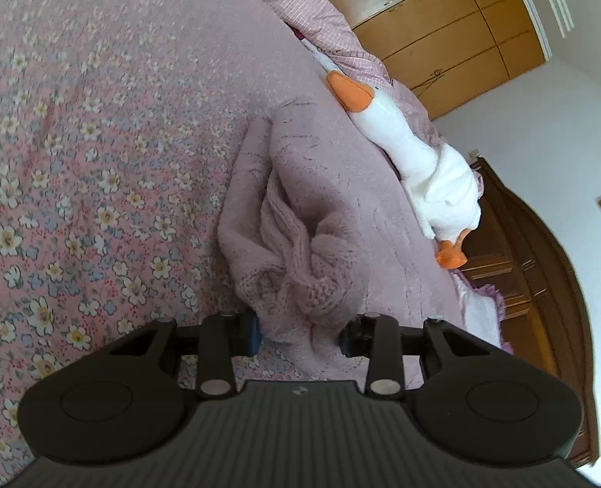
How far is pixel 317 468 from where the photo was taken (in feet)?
0.129

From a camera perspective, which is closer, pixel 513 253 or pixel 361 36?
pixel 513 253

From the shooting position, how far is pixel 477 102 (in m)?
2.368

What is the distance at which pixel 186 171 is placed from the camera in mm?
153

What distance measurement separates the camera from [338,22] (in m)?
0.722

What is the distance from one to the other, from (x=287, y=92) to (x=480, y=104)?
298.4 cm

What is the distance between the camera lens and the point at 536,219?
1.320m

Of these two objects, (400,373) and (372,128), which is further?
(372,128)

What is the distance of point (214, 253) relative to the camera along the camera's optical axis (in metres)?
0.148

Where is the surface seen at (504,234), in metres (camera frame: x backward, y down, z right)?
(-1.431, -0.047, 1.232)

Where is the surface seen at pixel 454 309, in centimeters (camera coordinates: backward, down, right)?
(-79.3, 20.6, 47.7)

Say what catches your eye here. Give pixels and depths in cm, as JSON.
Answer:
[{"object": "bunched pink sweater", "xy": [302, 209], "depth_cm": 15.1}, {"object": "white toy goose", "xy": [417, 159], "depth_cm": 80.6}, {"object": "bed", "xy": [90, 167], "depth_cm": 10.1}]

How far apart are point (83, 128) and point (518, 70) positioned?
3645 mm

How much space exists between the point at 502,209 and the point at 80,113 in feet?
6.727

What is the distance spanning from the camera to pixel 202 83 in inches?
7.99

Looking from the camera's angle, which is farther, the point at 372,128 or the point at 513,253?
the point at 513,253

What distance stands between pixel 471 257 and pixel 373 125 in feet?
3.705

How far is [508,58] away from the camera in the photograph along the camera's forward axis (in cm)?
196.8
